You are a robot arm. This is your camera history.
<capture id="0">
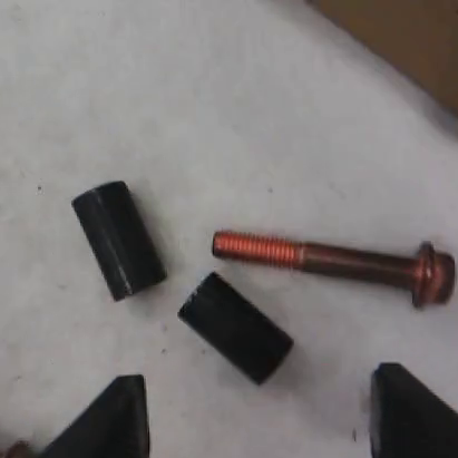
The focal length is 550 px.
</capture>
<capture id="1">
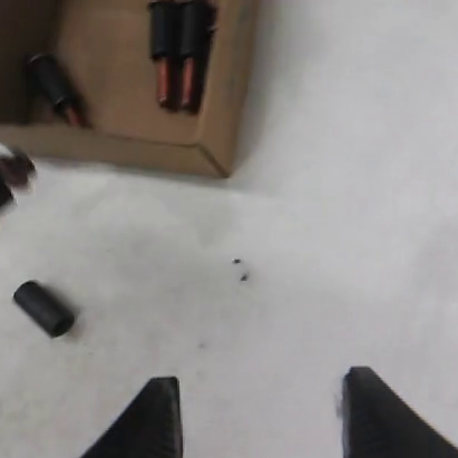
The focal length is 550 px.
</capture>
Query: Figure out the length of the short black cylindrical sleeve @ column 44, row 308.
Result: roughly 4.0 centimeters
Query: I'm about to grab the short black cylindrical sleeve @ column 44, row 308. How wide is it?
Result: roughly 1.8 centimeters
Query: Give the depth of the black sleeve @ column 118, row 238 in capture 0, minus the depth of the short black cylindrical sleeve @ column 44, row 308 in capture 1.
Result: -16.7 centimeters
